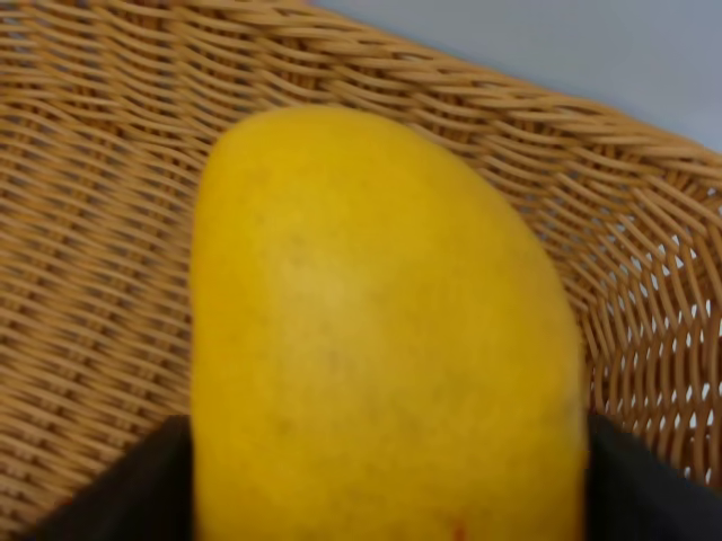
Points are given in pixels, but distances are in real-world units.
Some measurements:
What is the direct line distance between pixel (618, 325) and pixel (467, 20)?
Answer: ~11.0 centimeters.
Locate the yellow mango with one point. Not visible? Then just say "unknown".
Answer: (384, 339)
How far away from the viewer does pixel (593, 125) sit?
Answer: ~19.3 centimeters.
